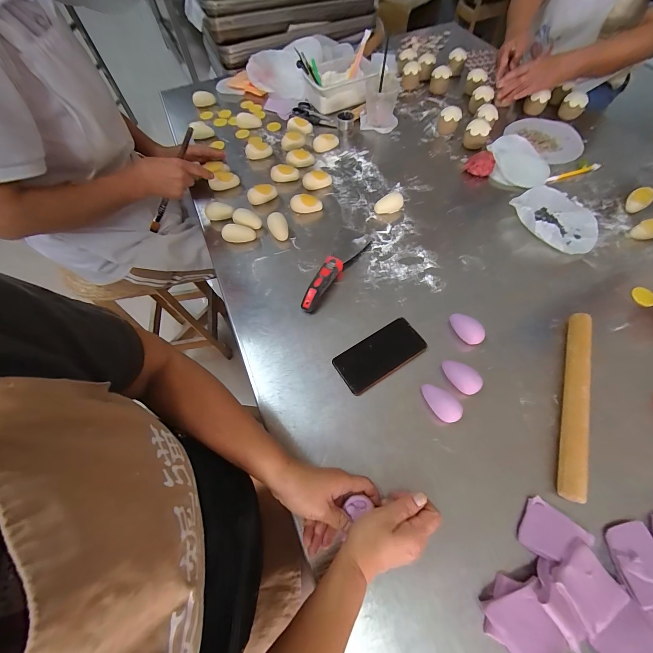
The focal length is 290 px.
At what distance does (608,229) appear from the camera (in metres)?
0.65

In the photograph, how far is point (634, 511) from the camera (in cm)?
40.8

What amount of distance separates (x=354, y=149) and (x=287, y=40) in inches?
24.19

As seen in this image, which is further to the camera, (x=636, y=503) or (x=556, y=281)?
(x=556, y=281)

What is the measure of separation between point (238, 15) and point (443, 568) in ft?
4.85

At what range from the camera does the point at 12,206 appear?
0.46m

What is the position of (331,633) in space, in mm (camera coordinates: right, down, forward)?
(5, 296, 284)

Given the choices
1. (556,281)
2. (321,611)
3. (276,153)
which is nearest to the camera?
(321,611)

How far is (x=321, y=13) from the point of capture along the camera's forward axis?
3.218ft

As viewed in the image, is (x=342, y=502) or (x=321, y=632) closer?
(x=321, y=632)

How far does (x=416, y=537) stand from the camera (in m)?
0.34

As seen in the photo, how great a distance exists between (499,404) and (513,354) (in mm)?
95

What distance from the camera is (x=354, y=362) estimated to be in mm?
508

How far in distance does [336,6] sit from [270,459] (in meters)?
1.39

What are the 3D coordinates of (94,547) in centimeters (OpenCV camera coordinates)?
(-12.1, 11.5, 15.3)

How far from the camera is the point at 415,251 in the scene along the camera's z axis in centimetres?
63.2

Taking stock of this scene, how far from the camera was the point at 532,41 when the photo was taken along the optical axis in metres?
0.94

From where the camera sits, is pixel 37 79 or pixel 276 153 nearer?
pixel 37 79

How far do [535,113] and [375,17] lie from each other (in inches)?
26.61

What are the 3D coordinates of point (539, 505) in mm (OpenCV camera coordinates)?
(291, 245, 402)

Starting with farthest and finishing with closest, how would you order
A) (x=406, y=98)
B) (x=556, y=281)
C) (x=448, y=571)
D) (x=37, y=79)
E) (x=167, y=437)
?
(x=406, y=98) → (x=556, y=281) → (x=37, y=79) → (x=448, y=571) → (x=167, y=437)

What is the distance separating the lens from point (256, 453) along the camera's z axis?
1.176 ft

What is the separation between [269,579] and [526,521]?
14.10 inches
